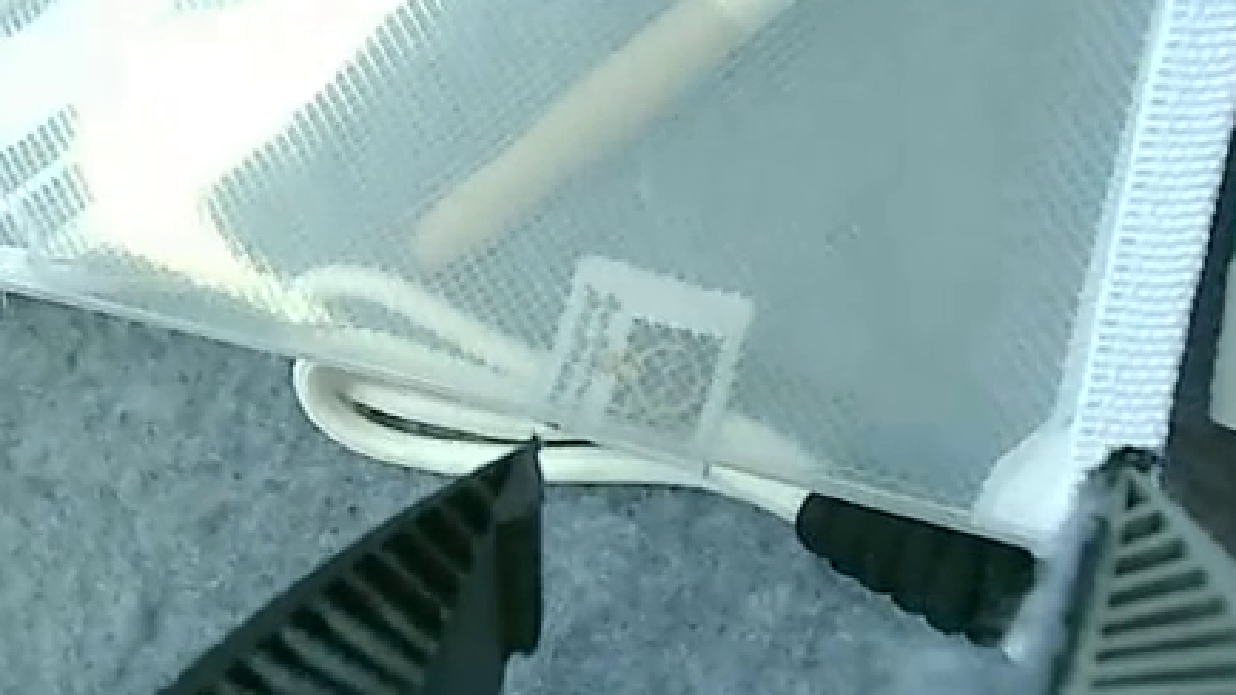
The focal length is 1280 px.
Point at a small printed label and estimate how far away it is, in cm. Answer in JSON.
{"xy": [650, 343], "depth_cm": 18.5}
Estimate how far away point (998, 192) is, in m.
0.175
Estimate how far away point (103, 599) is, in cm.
24.3
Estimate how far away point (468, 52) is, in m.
0.196
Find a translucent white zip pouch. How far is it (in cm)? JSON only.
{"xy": [676, 29], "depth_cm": 18.7}
